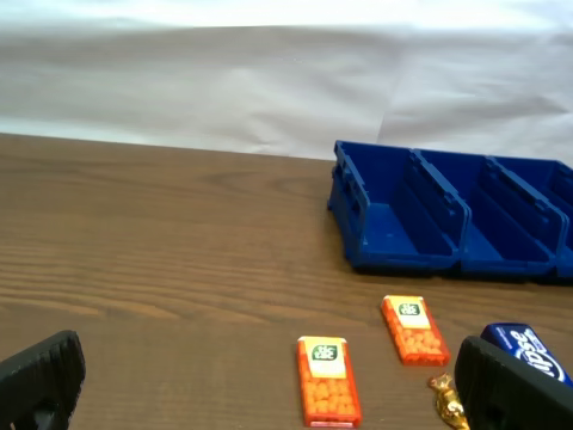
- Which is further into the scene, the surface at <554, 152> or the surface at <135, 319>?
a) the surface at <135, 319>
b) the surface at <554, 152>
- b
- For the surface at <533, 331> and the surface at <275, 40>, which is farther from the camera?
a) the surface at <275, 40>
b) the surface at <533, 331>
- a
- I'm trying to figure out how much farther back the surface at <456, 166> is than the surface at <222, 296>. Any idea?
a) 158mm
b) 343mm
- a
